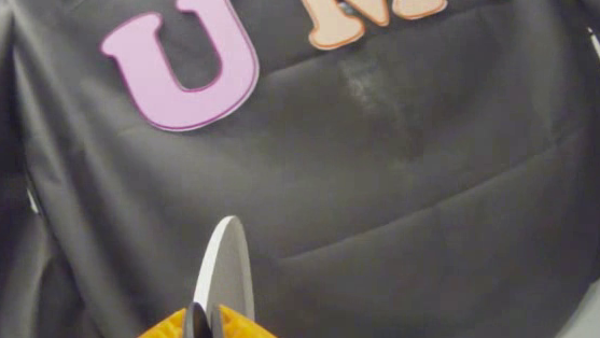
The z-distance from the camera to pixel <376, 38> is 593 mm.
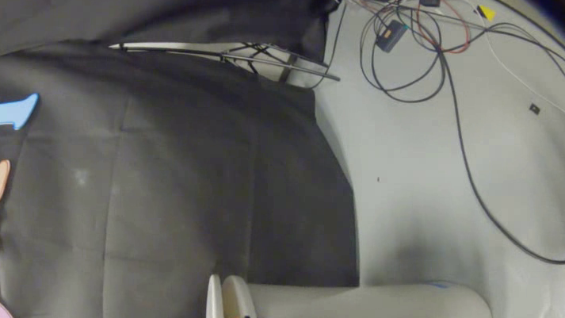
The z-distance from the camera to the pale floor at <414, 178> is 375 mm.
